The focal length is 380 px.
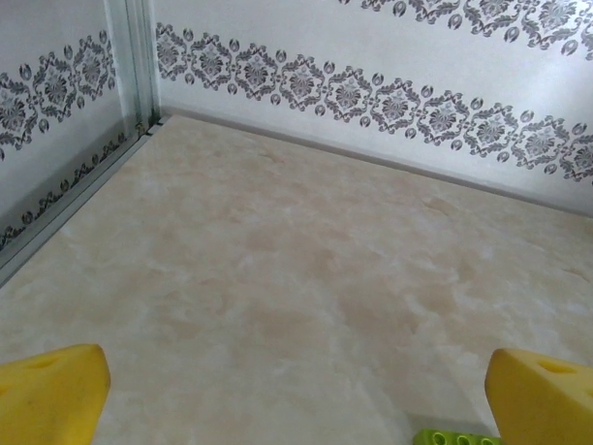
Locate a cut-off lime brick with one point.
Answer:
(460, 443)

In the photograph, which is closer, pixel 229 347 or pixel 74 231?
pixel 229 347

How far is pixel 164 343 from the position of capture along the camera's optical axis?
281 millimetres

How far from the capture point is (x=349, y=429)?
0.256 meters

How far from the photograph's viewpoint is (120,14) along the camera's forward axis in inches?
17.27

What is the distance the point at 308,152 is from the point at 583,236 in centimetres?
35.0

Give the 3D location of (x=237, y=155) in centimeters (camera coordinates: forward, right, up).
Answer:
(47.0, -7.2, 8.2)

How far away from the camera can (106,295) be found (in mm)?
304

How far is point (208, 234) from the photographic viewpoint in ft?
1.209

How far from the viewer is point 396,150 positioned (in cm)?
50.7

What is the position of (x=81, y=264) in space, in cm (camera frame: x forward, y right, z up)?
(32.2, -18.3, -3.6)

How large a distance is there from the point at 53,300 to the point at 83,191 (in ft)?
0.598

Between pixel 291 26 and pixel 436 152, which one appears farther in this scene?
pixel 436 152

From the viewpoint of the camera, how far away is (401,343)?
12.25 inches

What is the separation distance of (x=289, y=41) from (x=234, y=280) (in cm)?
29.1

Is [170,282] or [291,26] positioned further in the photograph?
[291,26]

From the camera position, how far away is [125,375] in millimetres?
260

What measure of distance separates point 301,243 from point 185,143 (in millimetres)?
208
